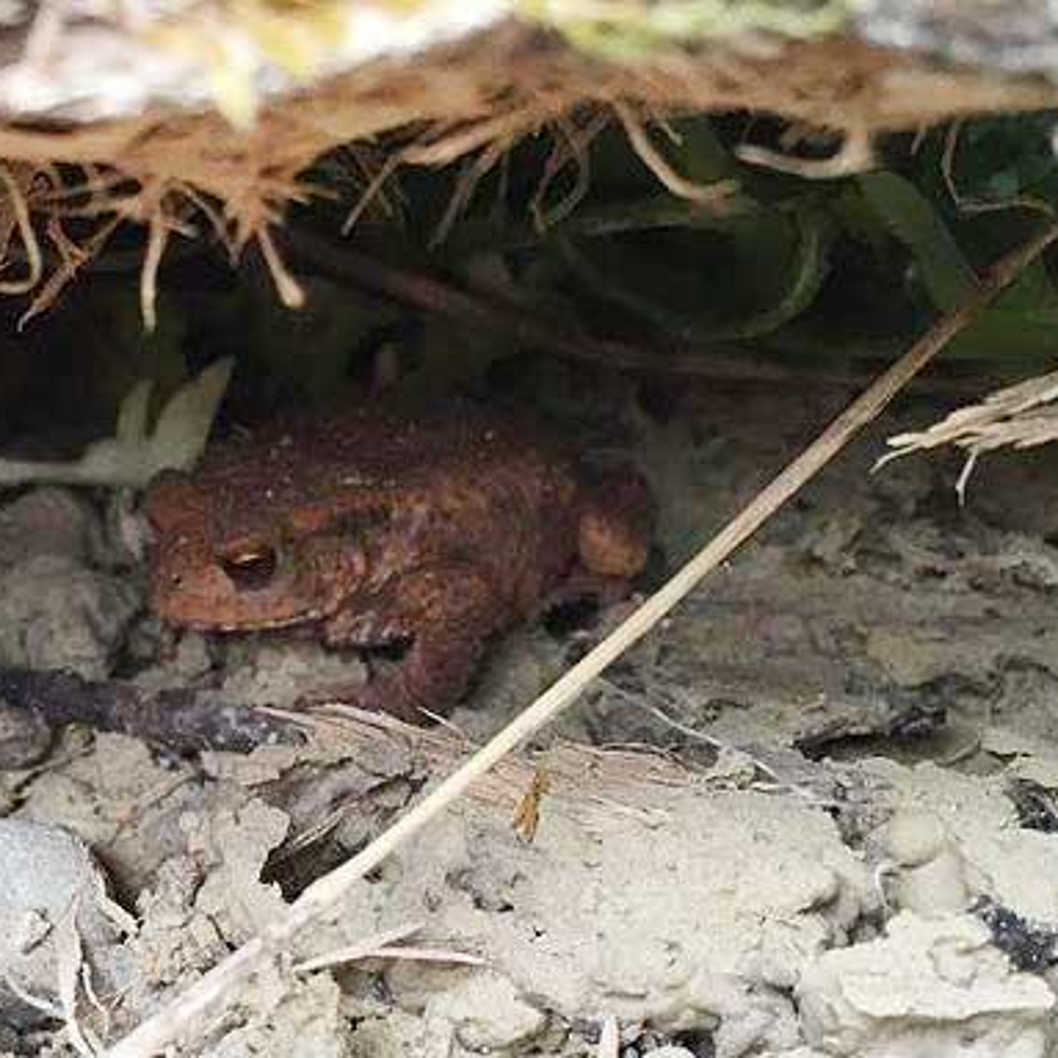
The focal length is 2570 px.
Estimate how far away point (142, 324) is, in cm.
34.0
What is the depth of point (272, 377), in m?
0.359
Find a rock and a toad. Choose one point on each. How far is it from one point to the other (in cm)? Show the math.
Rock: pixel (9, 918), depth ≈ 26.9 cm
Toad: pixel (390, 534), depth ≈ 34.8 cm
Offset across the image ≈ 5.7 cm
Depth offset = 34.8 - 26.9 = 7.9 cm
Total distance = sqrt(offset across the image^2 + depth offset^2) = sqrt(5.7^2 + 7.9^2) = 9.7 cm
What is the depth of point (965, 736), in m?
0.284
